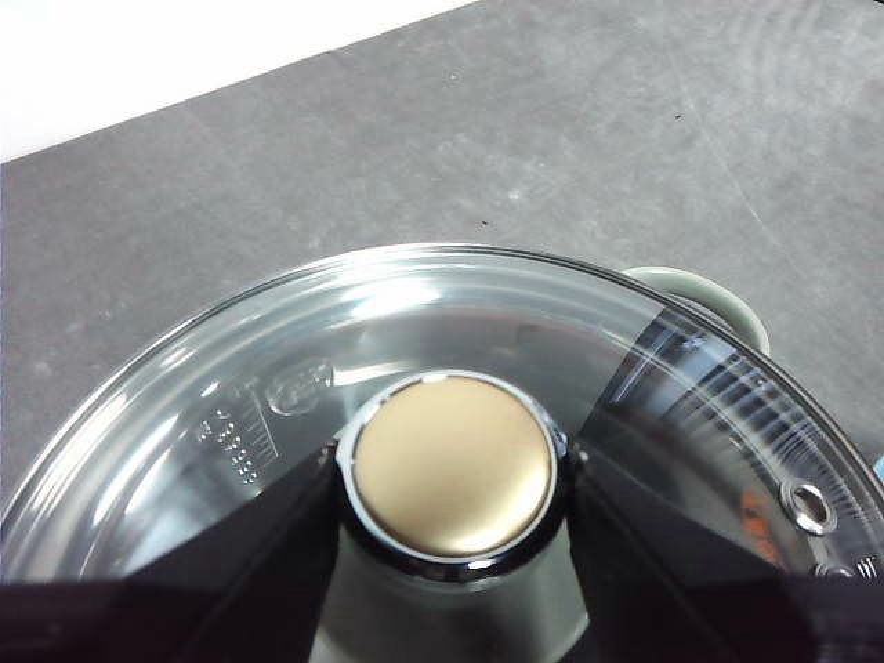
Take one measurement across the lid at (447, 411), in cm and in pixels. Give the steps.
Physical size ~ 19.4 cm
Edges: (75, 413), (820, 410)
Size in the image = sqrt((820 - 75)**2 + (413 - 410)**2) = 745 px
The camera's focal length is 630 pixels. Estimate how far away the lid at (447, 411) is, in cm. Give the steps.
Distance = focal length * physical size / size in the image = 630 * 19.4 / 745 = 16.4 cm
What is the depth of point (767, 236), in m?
0.445
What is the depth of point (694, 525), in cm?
9.2
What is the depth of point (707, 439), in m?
0.170
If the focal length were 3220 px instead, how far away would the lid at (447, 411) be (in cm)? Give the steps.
Distance = focal length * physical size / size in the image = 3220 * 19.4 / 745 = 83.8 cm
